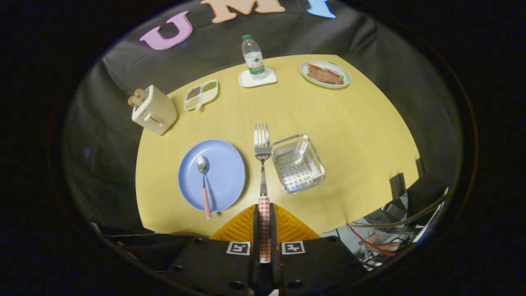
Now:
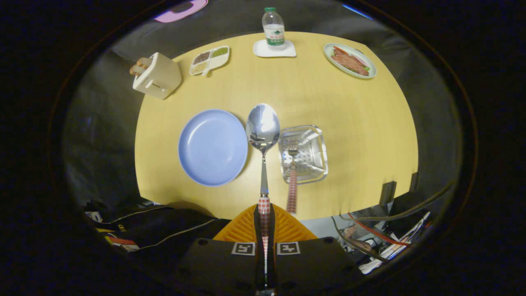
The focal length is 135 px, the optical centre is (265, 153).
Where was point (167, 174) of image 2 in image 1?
[169, 205]
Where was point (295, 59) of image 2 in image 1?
[277, 84]
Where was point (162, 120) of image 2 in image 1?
[161, 153]
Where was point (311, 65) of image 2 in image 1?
[291, 89]
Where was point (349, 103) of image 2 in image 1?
[333, 114]
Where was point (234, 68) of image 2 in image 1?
[224, 100]
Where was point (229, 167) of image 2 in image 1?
[230, 193]
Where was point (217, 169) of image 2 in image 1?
[218, 196]
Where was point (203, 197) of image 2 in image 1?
[207, 227]
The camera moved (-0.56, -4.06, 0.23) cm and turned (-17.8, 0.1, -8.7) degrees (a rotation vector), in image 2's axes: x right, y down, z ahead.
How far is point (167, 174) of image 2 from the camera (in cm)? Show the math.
In image 1: (169, 205)
Lens distortion: too large to triangulate
Estimated depth ≈ 34.9 cm
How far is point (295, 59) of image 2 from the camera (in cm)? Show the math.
In image 1: (277, 84)
Lens distortion: too large to triangulate
Estimated depth ≈ 31.4 cm
